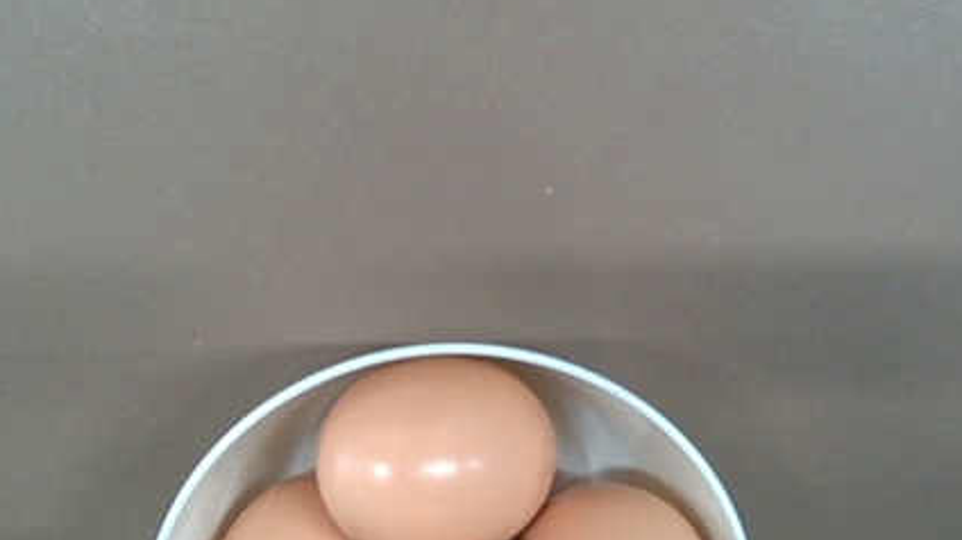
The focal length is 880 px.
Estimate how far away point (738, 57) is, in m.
0.19
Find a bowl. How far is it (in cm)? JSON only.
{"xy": [613, 434], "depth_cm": 18.0}
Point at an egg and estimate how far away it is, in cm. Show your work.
Position in the image: (436, 445)
Edge pixels: (318, 460), (554, 460)
Apparent size = 554 − 318 = 236 px
True size ≈ 4.4 cm
Distance = focal length × true size ÷ apparent size = 880 × 4.4 ÷ 236 = 16.4 cm
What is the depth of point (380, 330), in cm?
20.2
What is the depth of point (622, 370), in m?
0.21
